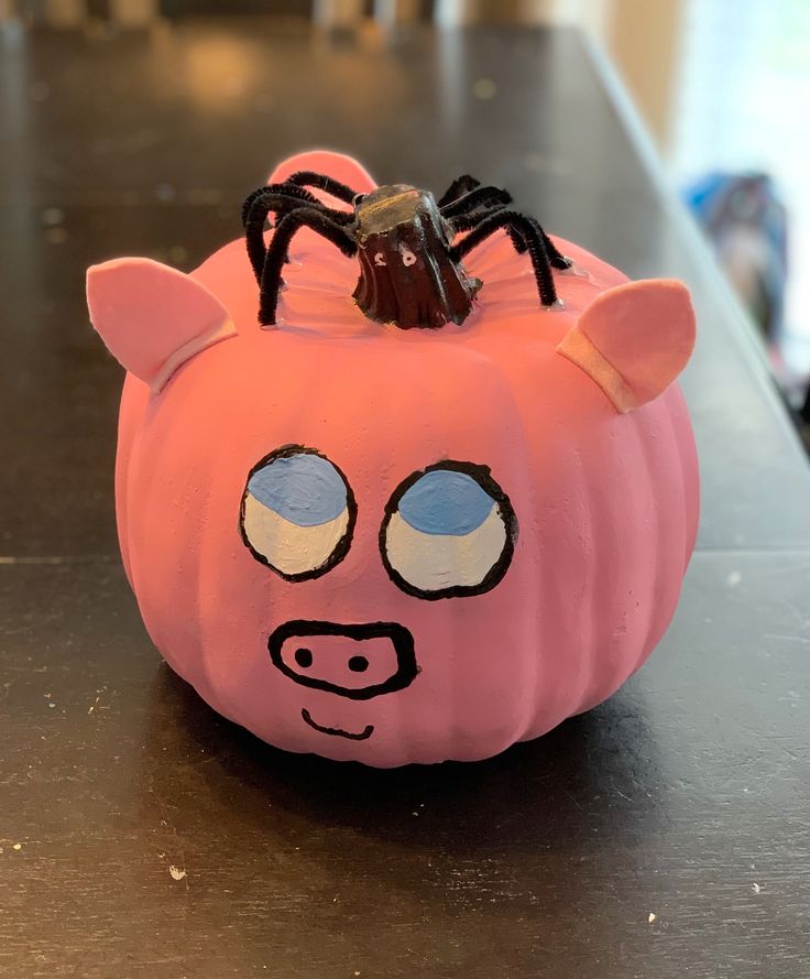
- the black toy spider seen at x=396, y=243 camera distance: 30.3 in
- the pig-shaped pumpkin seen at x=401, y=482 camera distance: 29.4 in
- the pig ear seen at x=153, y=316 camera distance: 30.7 in
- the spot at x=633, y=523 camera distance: 30.9 in
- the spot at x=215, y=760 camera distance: 34.2 in
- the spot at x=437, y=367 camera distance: 30.0 in
